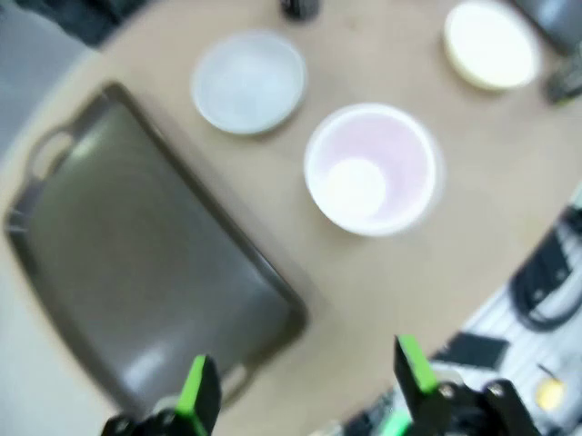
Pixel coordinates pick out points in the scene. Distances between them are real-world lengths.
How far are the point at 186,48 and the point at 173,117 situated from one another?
0.094 metres

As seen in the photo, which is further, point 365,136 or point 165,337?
point 165,337

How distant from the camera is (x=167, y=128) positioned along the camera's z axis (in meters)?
0.359

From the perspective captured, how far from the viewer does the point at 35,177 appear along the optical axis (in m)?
0.361

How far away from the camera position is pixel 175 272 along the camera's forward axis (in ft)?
1.155

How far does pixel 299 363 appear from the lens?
34.3 centimetres

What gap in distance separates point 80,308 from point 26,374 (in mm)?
219

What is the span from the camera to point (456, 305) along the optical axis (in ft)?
1.079

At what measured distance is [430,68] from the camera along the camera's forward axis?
333mm

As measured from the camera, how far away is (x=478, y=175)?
327 millimetres

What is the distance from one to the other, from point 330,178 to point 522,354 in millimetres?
483

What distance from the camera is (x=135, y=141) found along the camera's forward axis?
35.9cm

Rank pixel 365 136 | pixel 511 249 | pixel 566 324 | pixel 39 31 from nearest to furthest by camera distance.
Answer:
1. pixel 365 136
2. pixel 511 249
3. pixel 566 324
4. pixel 39 31

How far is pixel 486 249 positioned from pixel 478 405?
0.978 ft

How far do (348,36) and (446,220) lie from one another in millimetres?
239

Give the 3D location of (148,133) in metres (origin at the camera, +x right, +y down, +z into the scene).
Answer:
(-0.169, -0.107, 0.358)

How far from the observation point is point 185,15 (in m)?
0.360

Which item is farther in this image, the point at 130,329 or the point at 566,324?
the point at 566,324

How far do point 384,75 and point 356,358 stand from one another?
318mm

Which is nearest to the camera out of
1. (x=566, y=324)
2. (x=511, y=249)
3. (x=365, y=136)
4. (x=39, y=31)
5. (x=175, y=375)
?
(x=365, y=136)

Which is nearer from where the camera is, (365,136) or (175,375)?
(365,136)

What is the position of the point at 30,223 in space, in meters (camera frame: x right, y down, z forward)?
(-0.379, 0.001, 0.374)

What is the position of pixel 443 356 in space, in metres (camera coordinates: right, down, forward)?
(0.244, 0.214, 0.459)
